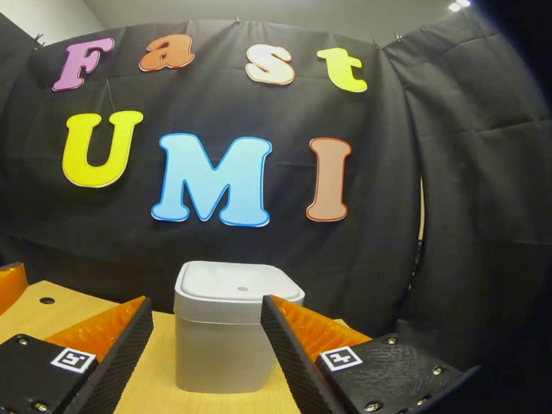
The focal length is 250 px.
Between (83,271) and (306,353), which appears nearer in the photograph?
(306,353)

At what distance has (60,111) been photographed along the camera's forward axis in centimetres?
53.1

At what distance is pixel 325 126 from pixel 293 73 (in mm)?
268

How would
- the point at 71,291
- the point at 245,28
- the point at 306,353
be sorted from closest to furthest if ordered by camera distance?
the point at 306,353 < the point at 71,291 < the point at 245,28

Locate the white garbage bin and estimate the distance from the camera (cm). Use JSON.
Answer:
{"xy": [233, 340], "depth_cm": 28.1}

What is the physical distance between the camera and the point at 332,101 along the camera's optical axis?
2.581 feet

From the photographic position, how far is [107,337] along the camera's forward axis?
0.075m

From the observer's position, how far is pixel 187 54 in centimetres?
68.5

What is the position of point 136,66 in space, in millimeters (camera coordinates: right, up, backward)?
(-484, 621, -636)

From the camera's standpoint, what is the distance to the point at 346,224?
808 mm

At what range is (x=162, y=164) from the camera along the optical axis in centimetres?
64.4

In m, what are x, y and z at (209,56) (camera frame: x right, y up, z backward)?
(-0.203, 0.651, -0.704)

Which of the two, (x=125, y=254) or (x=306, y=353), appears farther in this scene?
(x=125, y=254)

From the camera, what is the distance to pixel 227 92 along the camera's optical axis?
0.706 m

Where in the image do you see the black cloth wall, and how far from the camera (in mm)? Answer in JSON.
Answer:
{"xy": [24, 236], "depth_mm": 488}

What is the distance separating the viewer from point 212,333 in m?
0.273

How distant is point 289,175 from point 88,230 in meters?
0.688

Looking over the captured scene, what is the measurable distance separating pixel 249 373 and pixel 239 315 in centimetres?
15.0

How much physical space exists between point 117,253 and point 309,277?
64.4 centimetres
